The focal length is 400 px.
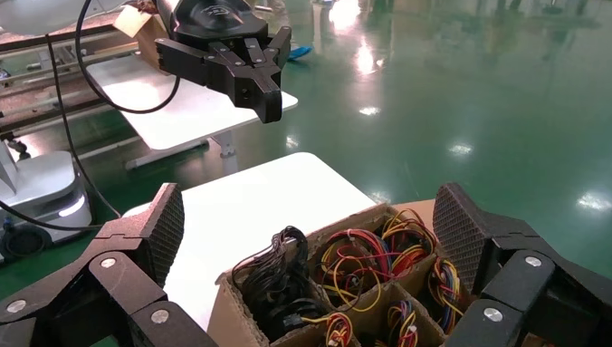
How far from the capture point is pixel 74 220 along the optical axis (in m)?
1.686

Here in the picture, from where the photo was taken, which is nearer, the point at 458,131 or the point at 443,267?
the point at 443,267

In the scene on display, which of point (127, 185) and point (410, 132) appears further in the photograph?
point (410, 132)

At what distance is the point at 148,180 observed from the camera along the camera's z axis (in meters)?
2.101

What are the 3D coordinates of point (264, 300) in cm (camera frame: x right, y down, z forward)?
(-4.6, 13.9, 43.1)

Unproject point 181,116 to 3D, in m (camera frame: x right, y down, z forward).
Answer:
(-0.454, -0.208, 1.412)

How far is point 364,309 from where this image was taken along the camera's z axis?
432mm

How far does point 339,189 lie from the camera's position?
3.309 feet

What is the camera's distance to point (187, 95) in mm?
1586

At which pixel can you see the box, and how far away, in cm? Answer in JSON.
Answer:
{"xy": [243, 328], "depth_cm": 39.4}

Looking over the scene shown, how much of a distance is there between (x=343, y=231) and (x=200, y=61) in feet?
0.922

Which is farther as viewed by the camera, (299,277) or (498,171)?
(498,171)

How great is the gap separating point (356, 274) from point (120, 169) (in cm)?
205.8

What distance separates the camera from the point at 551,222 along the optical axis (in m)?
1.812

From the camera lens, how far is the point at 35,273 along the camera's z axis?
156.4 cm

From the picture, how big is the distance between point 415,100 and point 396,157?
759 millimetres

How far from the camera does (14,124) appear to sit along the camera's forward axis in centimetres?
181.9

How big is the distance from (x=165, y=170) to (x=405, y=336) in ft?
6.646
